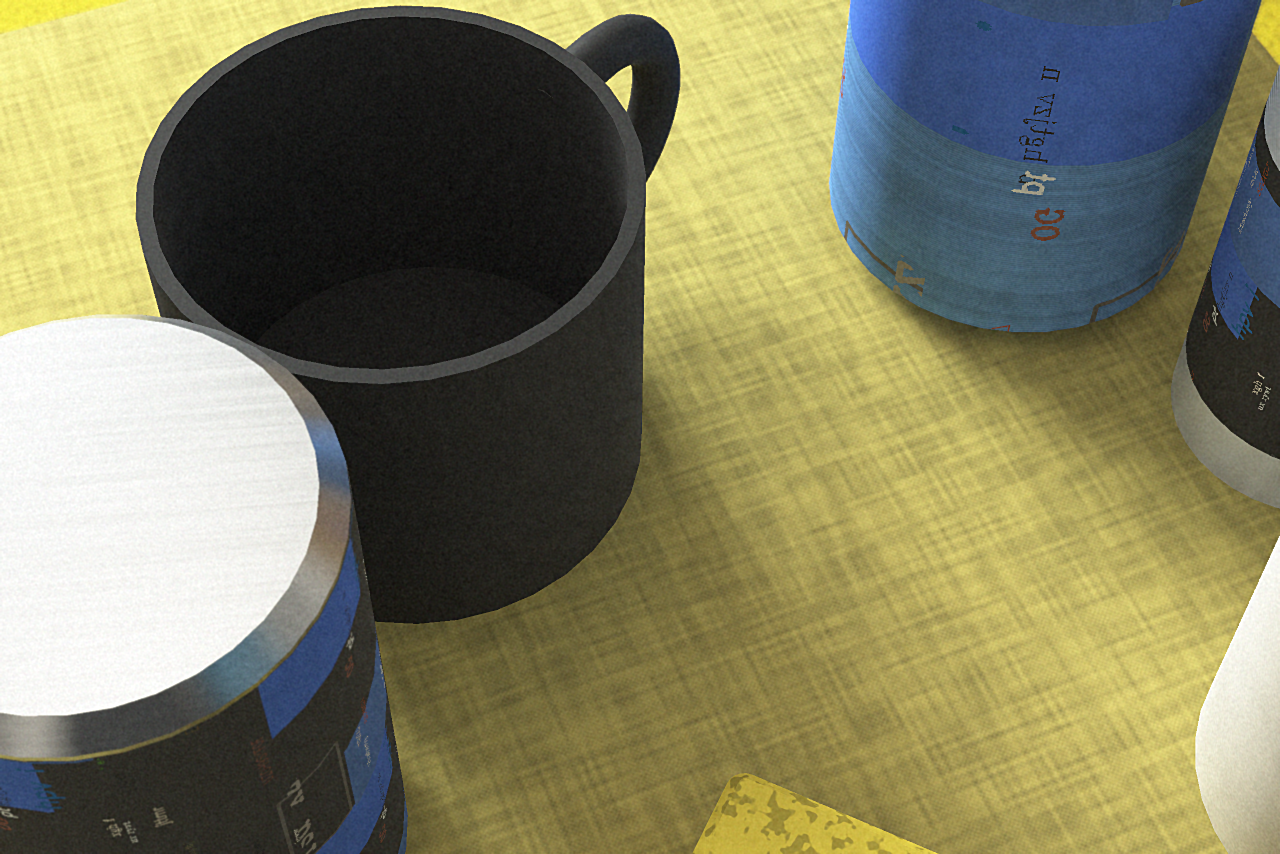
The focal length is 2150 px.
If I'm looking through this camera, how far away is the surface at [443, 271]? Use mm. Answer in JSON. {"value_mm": 460}
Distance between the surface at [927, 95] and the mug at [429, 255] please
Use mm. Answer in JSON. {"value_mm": 114}
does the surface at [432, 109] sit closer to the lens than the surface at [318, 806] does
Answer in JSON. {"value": false}
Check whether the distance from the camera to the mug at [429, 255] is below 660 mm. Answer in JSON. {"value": true}
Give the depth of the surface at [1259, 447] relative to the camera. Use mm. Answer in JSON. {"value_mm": 420}
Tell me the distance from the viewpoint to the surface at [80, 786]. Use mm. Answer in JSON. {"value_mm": 284}
